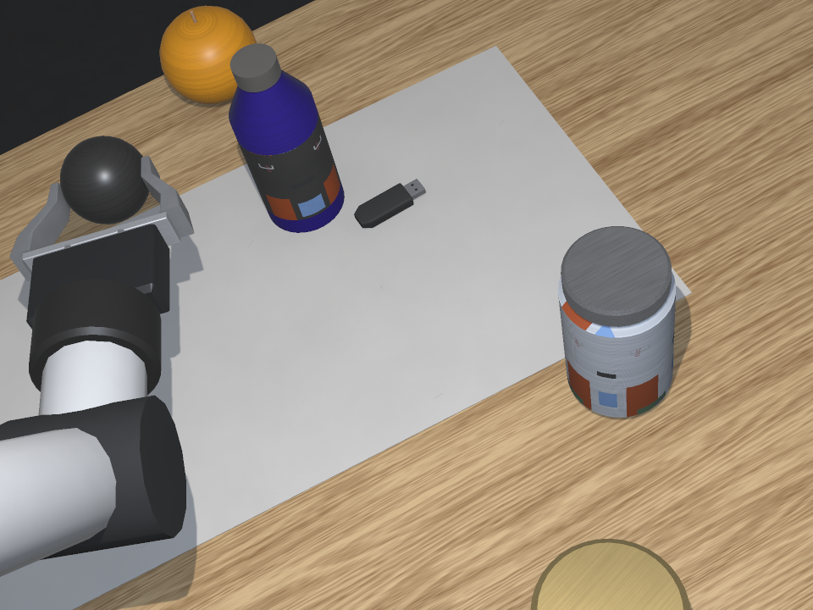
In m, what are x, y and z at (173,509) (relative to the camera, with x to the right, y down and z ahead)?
(-0.119, 0.104, 0.610)

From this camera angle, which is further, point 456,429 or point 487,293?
point 487,293

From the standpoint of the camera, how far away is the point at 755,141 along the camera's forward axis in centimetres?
83.7

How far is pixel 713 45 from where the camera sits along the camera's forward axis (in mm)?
893

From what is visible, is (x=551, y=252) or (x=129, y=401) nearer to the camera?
(x=129, y=401)

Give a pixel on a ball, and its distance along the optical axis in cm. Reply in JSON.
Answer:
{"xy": [103, 180], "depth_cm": 74.5}

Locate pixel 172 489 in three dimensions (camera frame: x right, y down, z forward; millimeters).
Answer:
(-120, 95, 615)

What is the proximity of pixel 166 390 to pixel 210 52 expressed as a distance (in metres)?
0.260

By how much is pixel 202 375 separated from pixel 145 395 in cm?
15.6

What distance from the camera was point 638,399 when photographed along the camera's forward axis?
71.4 centimetres

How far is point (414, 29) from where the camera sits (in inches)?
37.60

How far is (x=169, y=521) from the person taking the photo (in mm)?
601

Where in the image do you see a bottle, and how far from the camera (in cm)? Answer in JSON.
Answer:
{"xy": [284, 142], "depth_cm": 78.0}

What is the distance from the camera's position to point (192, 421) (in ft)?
2.580

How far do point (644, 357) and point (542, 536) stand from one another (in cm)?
12.3

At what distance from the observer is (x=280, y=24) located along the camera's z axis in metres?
0.984

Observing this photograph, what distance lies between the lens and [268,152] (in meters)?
0.787

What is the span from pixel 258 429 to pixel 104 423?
0.196 metres

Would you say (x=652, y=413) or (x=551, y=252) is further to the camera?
(x=551, y=252)
